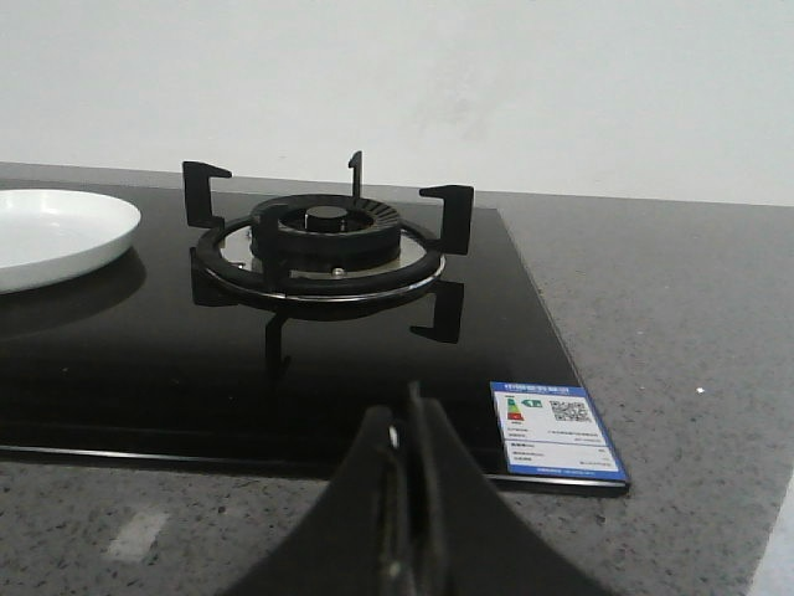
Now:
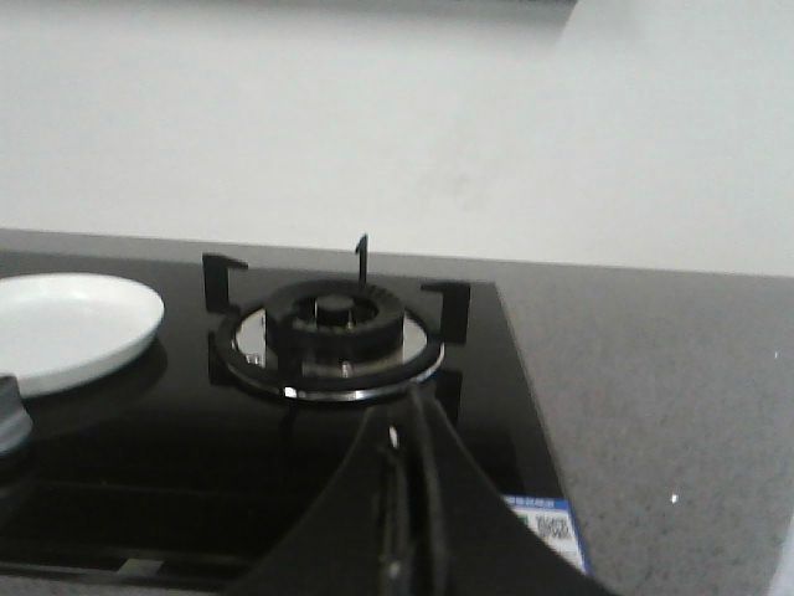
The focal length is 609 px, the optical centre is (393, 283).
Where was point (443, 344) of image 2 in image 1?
[443, 255]
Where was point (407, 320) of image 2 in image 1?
[404, 237]
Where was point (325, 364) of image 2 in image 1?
[316, 271]
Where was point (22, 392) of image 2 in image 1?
out of view
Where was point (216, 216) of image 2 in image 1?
[201, 148]
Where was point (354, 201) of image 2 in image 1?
[347, 130]
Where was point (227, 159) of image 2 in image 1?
[212, 85]
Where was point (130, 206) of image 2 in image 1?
[110, 138]
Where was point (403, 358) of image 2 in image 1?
[401, 266]
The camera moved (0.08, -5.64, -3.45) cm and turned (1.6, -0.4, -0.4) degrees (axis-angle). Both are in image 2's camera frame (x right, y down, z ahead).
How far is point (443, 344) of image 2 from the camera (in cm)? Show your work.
Match in image 1: (443, 255)
Lens distortion: small
Without the rotation = (443, 255) rotated by (-1.6, 0.4, 0.4) degrees = (447, 272)
Parallax in y = 272 − 344 = -72 px
Pixels from centre = 272 − 283 = -11 px
Depth = (focal length × move down − pixels from centre × move ahead) ÷ parallax = (609 × (-5.64) − (-11) × (-3.45)) ÷ (-72) = (-3434.76 − 37.95) ÷ (-72) = -3472.71 ÷ (-72) = 48.2 cm
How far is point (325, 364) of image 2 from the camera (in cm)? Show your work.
Match in image 1: (316, 271)
Lens distortion: small
Without the rotation = (316, 271) rotated by (-1.6, 0.4, 0.4) degrees = (320, 287)
Parallax in y = 287 − 364 = -77 px
Pixels from centre = 287 − 283 = 4 px
Depth = (focal length × move down − pixels from centre × move ahead) ÷ parallax = (609 × (-5.64) − 4 × (-3.45)) ÷ (-77) = (-3434.76 − (-13.8)) ÷ (-77) = -3420.96 ÷ (-77) = 44.4 cm
